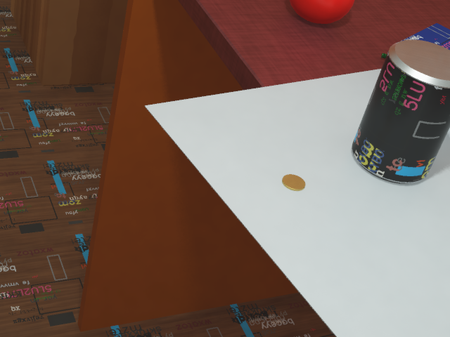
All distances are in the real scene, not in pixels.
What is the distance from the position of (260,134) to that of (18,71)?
5.083 ft

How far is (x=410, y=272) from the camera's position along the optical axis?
61.5 centimetres

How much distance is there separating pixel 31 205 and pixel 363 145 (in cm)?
117.1

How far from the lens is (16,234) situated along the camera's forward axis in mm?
1654

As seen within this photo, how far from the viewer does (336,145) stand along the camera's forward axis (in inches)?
28.91

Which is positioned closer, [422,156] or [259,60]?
[422,156]

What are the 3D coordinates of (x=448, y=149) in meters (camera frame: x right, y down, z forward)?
(0.219, -0.018, 0.772)

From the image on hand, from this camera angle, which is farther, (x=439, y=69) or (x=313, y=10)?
(x=313, y=10)

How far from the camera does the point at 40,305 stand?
1.519 meters

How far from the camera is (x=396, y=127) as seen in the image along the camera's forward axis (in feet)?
2.203

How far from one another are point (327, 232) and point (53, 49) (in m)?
1.551

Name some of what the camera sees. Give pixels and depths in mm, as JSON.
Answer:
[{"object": "can", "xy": [406, 113], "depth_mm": 661}]

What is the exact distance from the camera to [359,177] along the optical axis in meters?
0.701

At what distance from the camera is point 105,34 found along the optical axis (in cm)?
207.8

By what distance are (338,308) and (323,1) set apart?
43.5 centimetres

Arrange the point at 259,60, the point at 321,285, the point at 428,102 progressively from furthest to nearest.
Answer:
the point at 259,60 → the point at 428,102 → the point at 321,285

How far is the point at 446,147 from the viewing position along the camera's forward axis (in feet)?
2.543

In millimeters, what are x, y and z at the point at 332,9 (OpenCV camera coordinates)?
(123, -181, 896)
